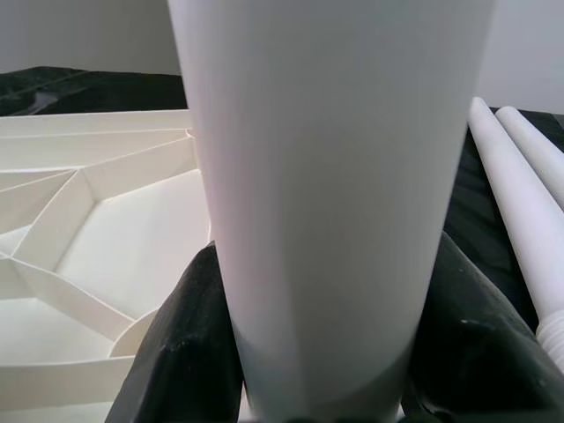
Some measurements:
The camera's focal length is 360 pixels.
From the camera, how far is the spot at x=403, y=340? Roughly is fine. 6 centimeters.
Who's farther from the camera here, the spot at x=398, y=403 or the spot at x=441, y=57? The spot at x=398, y=403.
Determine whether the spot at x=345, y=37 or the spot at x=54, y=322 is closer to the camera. The spot at x=345, y=37.
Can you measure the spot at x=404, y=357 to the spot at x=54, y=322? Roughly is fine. 19 centimeters.
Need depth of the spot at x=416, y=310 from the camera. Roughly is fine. 6 centimeters.
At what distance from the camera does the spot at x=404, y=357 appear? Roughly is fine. 6 centimeters.
